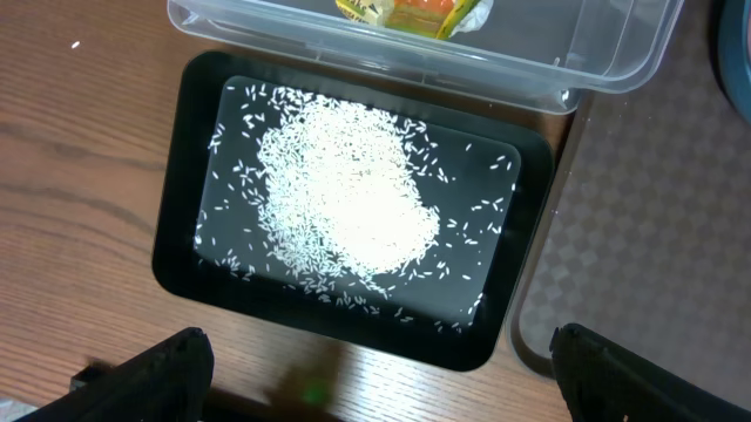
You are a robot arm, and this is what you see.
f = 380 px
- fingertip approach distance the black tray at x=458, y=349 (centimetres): 16
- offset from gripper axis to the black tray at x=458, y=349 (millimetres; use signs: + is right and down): [66, 167]
